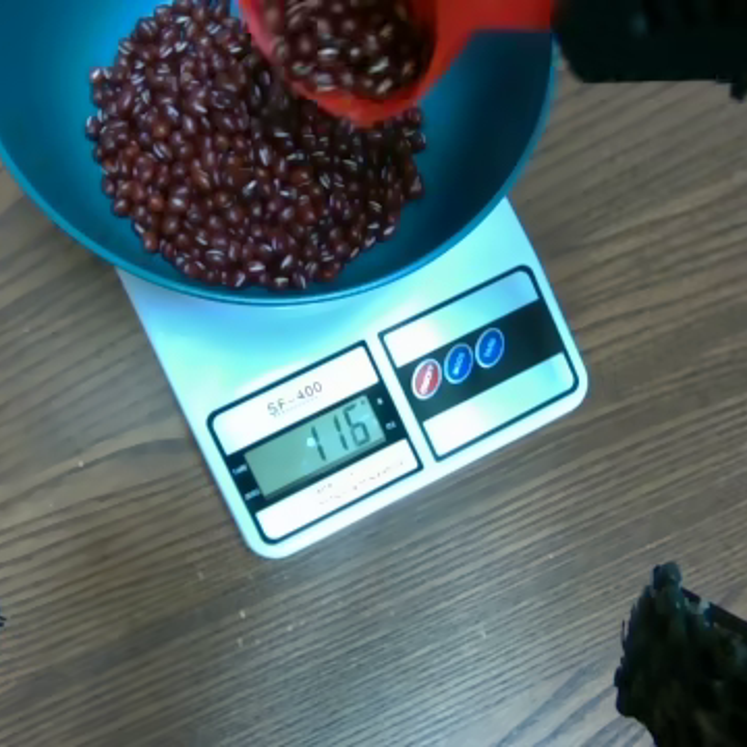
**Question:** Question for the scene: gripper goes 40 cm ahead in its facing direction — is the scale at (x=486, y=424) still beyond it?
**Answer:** No

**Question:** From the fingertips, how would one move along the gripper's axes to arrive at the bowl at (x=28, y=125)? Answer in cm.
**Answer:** 8.6 cm to the left, 5.1 cm up, 14.1 cm forward

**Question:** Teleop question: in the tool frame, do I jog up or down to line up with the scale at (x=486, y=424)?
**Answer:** Down

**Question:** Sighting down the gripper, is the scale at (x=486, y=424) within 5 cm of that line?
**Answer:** No

